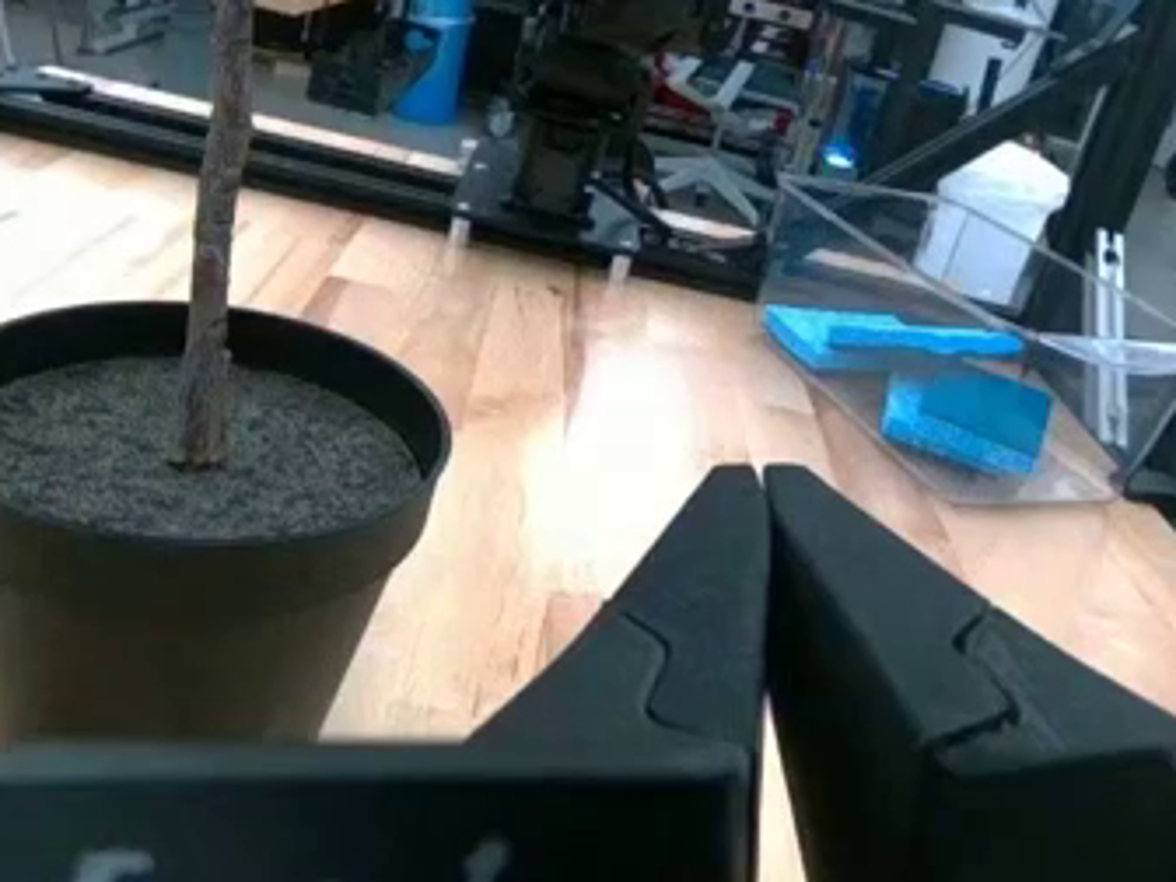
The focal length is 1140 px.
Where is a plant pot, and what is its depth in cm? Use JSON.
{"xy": [152, 635], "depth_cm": 23.5}
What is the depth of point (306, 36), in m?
1.992
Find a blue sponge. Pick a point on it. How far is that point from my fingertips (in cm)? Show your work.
Where the fingertips would meet: at (768, 528), depth ≈ 11.0 cm
Blue sponge: at (971, 418), depth ≈ 60.5 cm
Ahead = object depth - fingertip depth = 60.5 - 11.0 = 49.5 cm
Right of the fingertips ≈ 15.4 cm
Down from the fingertips ≈ 2.8 cm
Straight-line distance = √(ahead² + right² + down²) = √(49.5² + 15.4² + 2.8²) = 51.9 cm
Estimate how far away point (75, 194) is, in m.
0.646
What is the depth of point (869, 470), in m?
0.579
